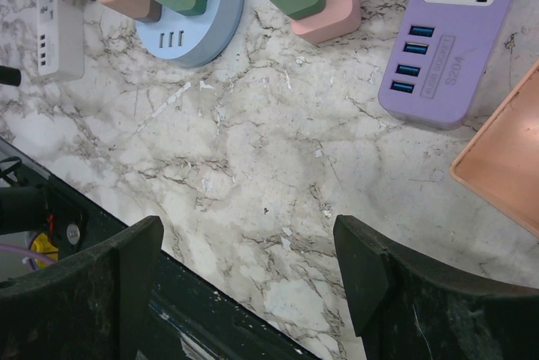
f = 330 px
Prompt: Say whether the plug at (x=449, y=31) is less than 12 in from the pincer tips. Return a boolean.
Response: true

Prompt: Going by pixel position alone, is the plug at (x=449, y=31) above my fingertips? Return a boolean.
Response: true

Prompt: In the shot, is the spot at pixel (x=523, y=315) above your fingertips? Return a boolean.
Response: false

